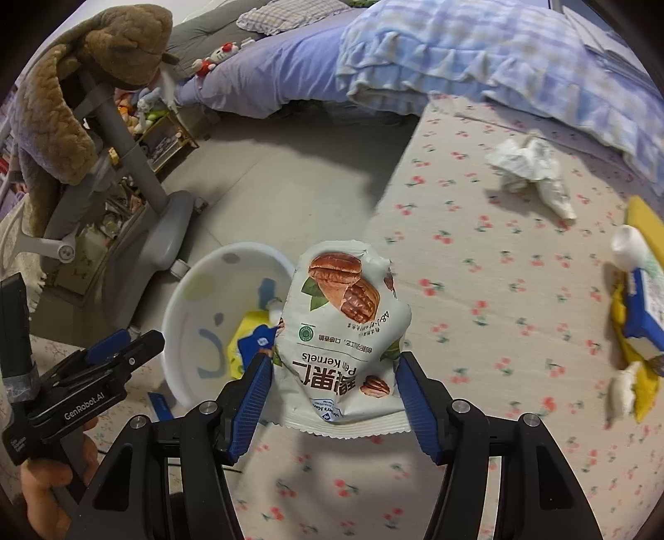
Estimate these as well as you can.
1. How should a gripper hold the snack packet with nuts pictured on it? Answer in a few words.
Gently by its sides, without crushing it.
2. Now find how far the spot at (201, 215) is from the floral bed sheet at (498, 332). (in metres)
0.987
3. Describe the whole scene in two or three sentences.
A gripper with blue-padded fingers holds a white snack packet with pecans pictured on it, above a round white bin. To the right is a surface covered with a cherry-print sheet, with a crumpled white tissue and some packaging lying on it. In the background are a bed with blue and purple bedding and a grey chair with a brown fuzzy cover draped over it.
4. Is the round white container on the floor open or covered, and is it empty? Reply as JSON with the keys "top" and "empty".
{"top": "open", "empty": false}
